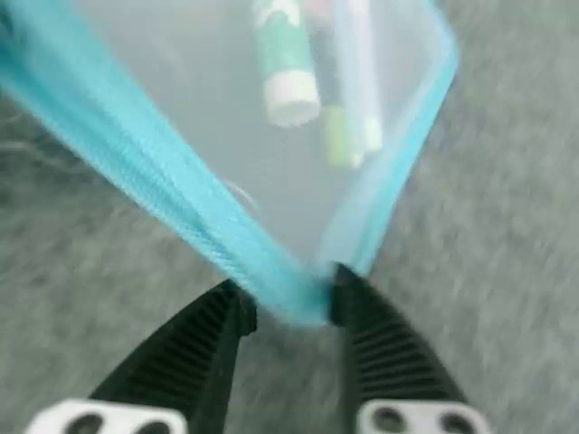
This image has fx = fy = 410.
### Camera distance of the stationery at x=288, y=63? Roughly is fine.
roughly 189 millimetres

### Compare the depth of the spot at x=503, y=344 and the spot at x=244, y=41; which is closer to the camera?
the spot at x=244, y=41

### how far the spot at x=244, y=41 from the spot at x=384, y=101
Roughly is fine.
roughly 77 millimetres

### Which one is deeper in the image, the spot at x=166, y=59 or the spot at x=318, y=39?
the spot at x=318, y=39

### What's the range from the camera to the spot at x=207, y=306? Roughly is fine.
roughly 110 millimetres

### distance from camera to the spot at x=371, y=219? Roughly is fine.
roughly 192 millimetres

